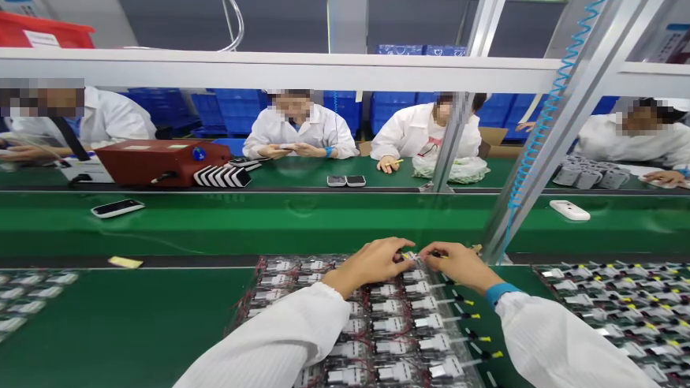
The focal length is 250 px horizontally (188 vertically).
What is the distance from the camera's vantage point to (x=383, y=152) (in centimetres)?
107.5

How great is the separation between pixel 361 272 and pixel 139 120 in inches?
56.60

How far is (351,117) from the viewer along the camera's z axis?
3609 mm

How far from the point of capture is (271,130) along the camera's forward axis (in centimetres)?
111.6

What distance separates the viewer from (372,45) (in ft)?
11.12

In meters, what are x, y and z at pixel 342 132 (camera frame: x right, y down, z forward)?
(-0.010, -0.368, 1.096)

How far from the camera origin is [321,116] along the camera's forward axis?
3.477 feet

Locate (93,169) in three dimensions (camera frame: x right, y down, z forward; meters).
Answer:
(-0.846, -0.113, 0.907)

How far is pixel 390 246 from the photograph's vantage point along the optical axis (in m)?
0.41

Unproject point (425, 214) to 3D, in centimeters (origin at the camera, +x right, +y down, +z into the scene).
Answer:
(41.5, 13.5, 126.3)

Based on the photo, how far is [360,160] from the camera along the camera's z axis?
1.10 m

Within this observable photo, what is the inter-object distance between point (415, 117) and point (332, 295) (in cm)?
98.8

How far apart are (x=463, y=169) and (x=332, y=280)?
2.345 ft

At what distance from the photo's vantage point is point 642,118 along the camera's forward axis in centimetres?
94.4

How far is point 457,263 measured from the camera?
371mm
